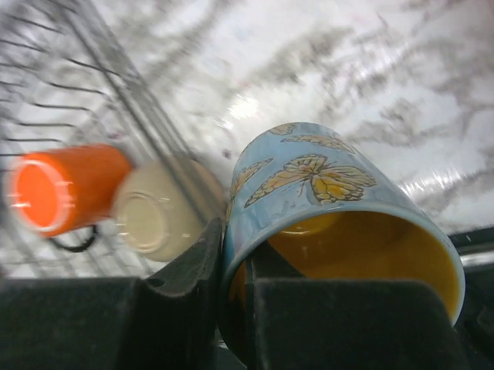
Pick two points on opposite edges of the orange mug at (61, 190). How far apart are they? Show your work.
True size ≈ 9.7 cm
Endpoints: (41, 234), (83, 145)
Size in the image = √((83 − 41)² + (234 − 145)²) = 98 px
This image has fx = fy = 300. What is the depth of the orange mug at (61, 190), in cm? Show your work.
Distance from the camera = focal length × true size / size in the image = 300 × 9.7 / 98 = 29.7 cm
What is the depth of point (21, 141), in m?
0.42
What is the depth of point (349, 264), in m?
0.16
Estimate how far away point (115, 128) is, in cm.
37.1
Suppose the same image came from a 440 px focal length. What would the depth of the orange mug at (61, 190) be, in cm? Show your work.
Distance from the camera = focal length × true size / size in the image = 440 × 9.7 / 98 = 43.6 cm
